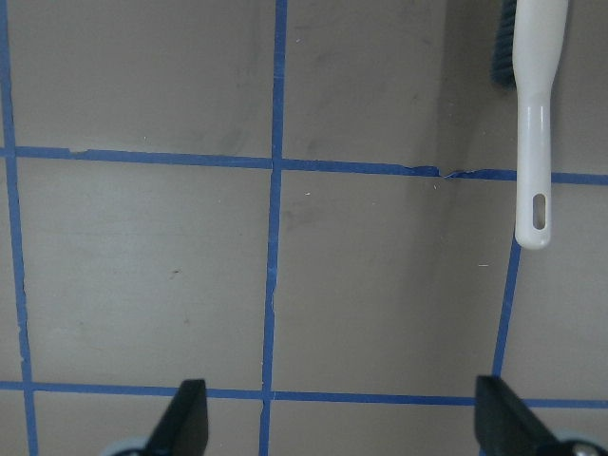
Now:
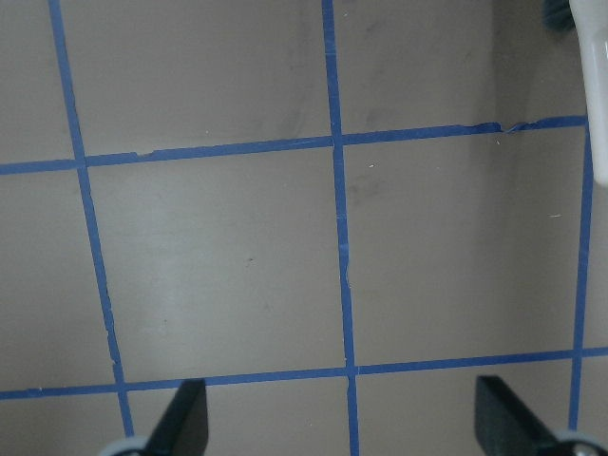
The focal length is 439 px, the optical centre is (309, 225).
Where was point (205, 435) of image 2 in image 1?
on the gripper
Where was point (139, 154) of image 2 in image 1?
[72, 151]
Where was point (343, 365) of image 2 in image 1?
[259, 388]
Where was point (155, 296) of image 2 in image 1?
[73, 297]
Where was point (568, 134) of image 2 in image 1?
[504, 187]
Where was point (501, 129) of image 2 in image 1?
[439, 174]
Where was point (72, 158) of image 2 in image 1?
[2, 146]
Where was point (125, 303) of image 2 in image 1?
[41, 301]
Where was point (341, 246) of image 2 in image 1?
[270, 269]
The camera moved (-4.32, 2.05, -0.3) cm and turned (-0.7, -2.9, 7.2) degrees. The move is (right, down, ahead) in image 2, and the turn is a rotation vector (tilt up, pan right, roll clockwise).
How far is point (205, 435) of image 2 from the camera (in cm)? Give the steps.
In image 1: it moves with the camera, so can't triangulate
Estimated depth: about 14.4 cm
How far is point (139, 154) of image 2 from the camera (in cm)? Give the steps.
In image 1: (72, 151)
Lens distortion: small
With the camera's turn undone = (72, 151) rotated by (0.7, 2.9, -7.2) degrees = (92, 176)
Disparity in x = 92 - 139 = -47 px
Pixels from centre = 92 - 309 = -217 px
Depth = (focal length * move right - pixels from centre * move ahead) / disparity = (439 * (-4.32) - (-217) * (-0.3)) / (-47) = (-1896.48 - 65.1) / (-47) = -1961.58 / (-47) = 41.7 cm
